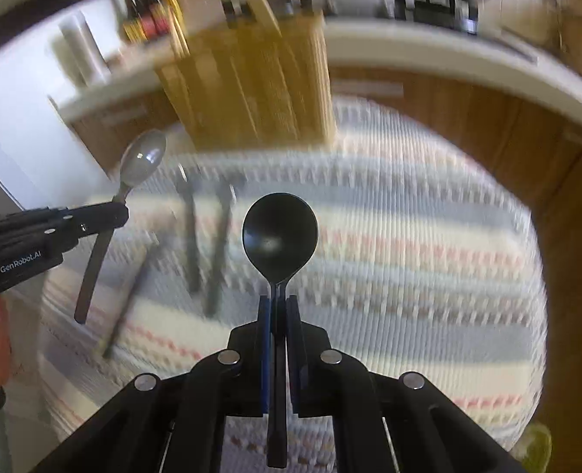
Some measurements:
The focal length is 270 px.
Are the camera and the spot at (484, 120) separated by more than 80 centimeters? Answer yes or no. no
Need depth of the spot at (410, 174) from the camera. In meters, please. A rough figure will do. 0.26
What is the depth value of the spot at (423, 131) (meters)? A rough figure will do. 0.30
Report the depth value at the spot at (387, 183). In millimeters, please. 259
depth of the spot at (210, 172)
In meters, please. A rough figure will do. 0.31
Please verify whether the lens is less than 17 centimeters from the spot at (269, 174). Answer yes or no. no
